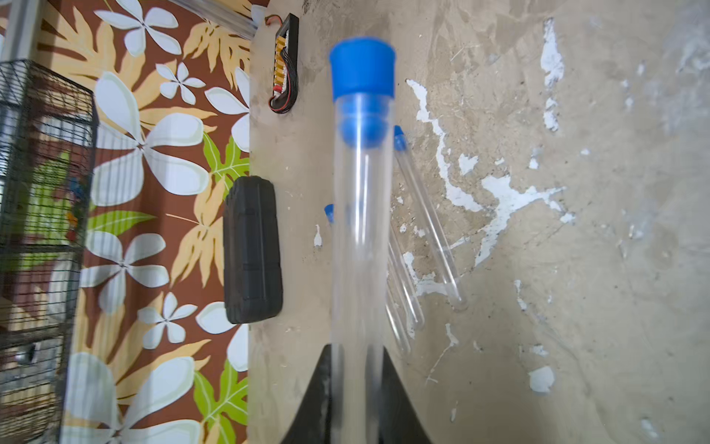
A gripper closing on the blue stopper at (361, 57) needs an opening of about 1.5 centimetres.
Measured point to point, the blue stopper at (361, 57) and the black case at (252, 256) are 41.3 centimetres apart.
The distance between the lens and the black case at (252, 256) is 42.0 centimetres.
